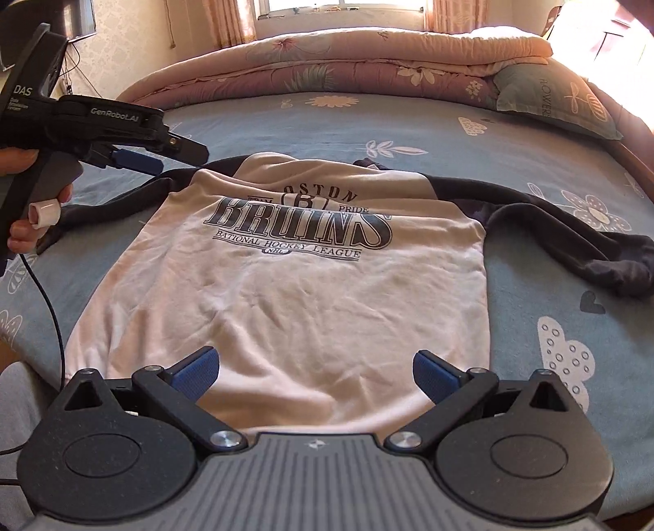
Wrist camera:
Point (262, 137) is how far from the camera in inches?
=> 23.4 inches from the camera.
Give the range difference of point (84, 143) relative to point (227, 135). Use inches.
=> Just about -19.0 inches.
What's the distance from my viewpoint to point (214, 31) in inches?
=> Approximately 72.8 inches.
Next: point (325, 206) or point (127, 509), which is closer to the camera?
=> Closer: point (127, 509)
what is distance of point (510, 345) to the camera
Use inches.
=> 9.0 inches or so.
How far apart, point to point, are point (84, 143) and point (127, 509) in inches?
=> Close to 8.9 inches.
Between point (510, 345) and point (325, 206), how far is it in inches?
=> Roughly 10.6 inches.
